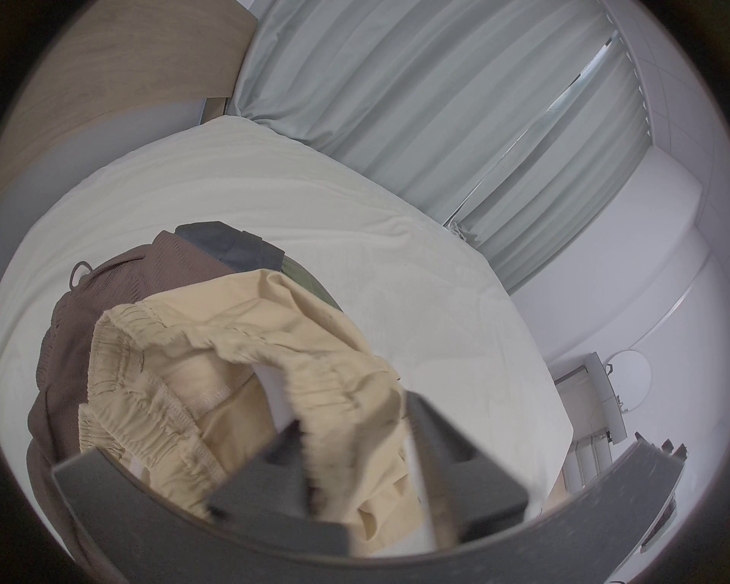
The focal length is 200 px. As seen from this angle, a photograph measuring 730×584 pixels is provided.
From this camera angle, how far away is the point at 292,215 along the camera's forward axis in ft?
1.242

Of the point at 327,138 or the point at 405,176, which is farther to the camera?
the point at 405,176

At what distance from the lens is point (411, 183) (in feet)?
3.440

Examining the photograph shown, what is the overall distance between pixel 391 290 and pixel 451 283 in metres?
0.332

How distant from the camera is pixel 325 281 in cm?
32.4

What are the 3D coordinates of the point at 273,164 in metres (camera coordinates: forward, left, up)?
(0.483, 0.267, 0.373)

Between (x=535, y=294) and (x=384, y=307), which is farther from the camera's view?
(x=535, y=294)

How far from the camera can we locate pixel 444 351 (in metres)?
0.386

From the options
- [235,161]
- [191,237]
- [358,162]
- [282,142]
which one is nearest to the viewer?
[191,237]

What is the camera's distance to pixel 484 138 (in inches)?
31.98

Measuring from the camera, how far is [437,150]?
890 mm

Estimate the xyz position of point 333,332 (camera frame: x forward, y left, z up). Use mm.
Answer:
(154, 25, -32)

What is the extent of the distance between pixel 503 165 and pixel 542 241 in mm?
921

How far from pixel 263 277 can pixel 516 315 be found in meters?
1.345

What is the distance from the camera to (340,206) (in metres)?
0.530

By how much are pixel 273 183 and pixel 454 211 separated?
1.169 m

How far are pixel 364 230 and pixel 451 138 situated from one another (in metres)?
0.863

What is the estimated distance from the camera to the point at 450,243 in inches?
40.70

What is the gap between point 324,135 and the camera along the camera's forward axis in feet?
2.541

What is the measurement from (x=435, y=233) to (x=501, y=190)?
2.153ft

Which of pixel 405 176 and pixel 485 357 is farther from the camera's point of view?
pixel 405 176

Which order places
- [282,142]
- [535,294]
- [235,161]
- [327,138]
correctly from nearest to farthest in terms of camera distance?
[235,161] < [282,142] < [327,138] < [535,294]

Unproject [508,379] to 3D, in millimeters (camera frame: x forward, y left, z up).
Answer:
(467, -418, -253)
